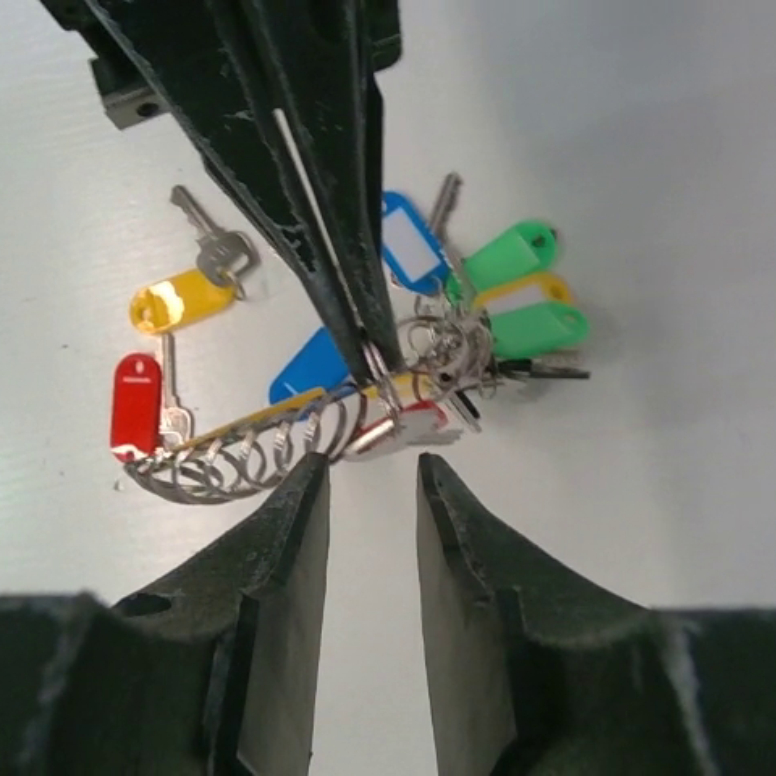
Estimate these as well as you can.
Would a coin placed midway between the yellow-tagged key @ [185, 298] and the blue tag @ [414, 254] be on the right of the blue tag @ [414, 254] in the photo? Answer: no
With a gradient filter shading the upper part of the frame, which of the red-tagged key @ [138, 371] or the blue tag @ [414, 254] receives heavier shading? Answer: the blue tag
If the robot pushed the yellow-tagged key @ [185, 298] sideways toward the blue tag @ [414, 254], would it push to the left or right, as seen by the camera? Answer: right
